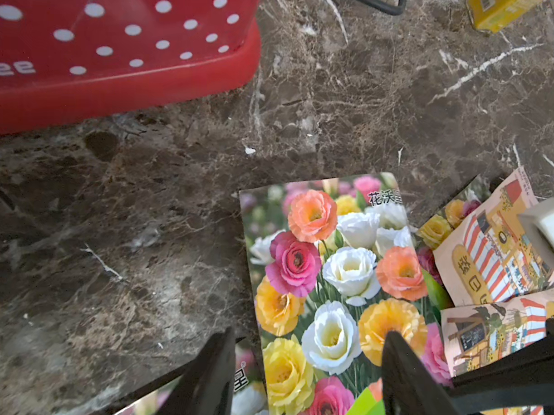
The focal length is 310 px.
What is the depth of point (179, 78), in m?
0.168
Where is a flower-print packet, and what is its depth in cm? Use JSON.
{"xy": [333, 263], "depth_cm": 18.0}
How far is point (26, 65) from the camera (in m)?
0.122
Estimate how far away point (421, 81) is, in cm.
30.5
